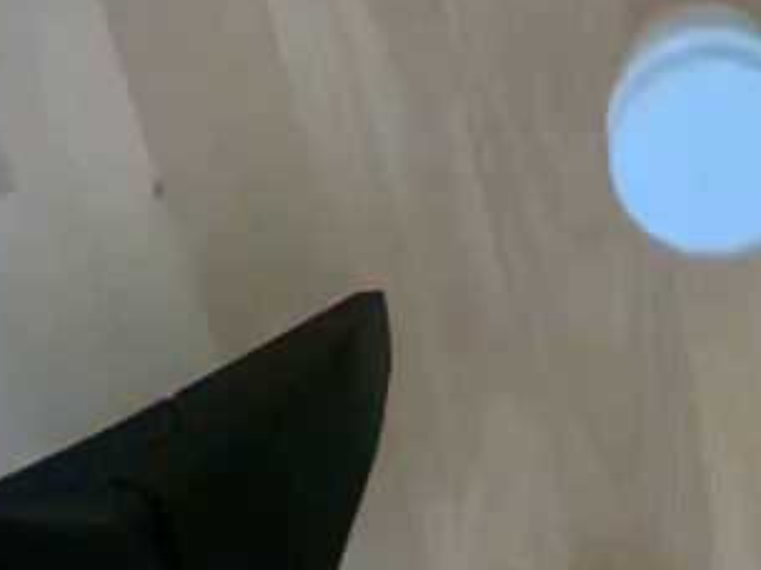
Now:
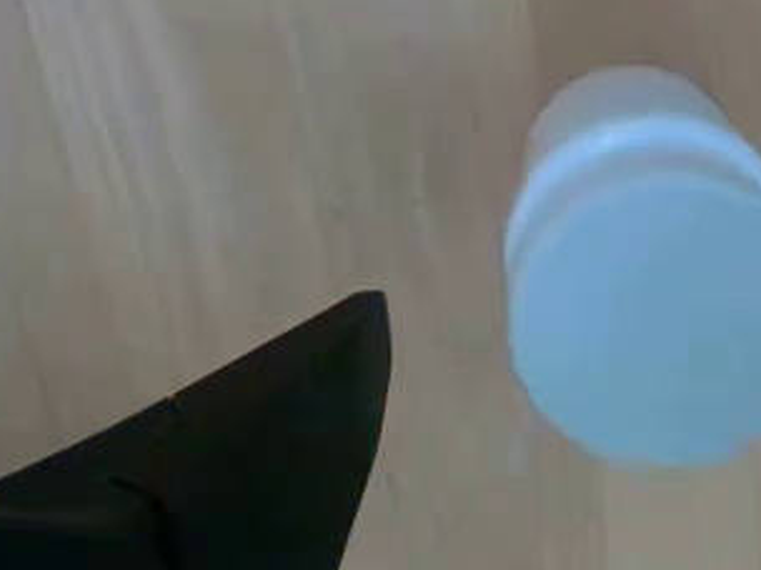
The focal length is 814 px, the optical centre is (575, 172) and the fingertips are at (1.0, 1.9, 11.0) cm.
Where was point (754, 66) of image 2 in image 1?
out of view
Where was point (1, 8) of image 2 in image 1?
out of view
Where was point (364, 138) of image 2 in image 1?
[502, 74]
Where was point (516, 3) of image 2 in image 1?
out of view
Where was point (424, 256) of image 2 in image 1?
[548, 162]
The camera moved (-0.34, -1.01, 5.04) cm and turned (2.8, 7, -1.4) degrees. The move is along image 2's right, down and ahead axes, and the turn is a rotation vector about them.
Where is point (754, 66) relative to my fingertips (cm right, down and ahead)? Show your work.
In image 1: out of view, so can't triangulate
Depth by eye ~ 14.6 cm
Right of the camera = (x - centre x) * depth / focal length = (754 - 575) * 14.6 / 814 = 3.2 cm
Down from the camera = (y - centre y) * depth / focal length = (66 - 172) * 14.6 / 814 = -1.9 cm
Offset = (right, down, depth) - fingertips = (3.2, -1.9, 14.6) - (1.0, 1.9, 11.0) = (2.2, -3.8, 3.6) cm
Is that point where the fingertips would close? no
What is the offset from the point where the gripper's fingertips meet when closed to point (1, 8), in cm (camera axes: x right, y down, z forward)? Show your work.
In image 1: out of view, so can't triangulate
Depth by eye ~ 14.4 cm
Right of the camera = (x - centre x) * depth / focal length = (1 - 575) * 14.4 / 814 = -10.2 cm
Down from the camera = (y - centre y) * depth / focal length = (8 - 172) * 14.4 / 814 = -2.9 cm
Offset = (right, down, depth) - fingertips = (-10.2, -2.9, 14.4) - (1.0, 1.9, 11.0) = (-11.2, -4.8, 3.4) cm
Is that point where the fingertips would close? no
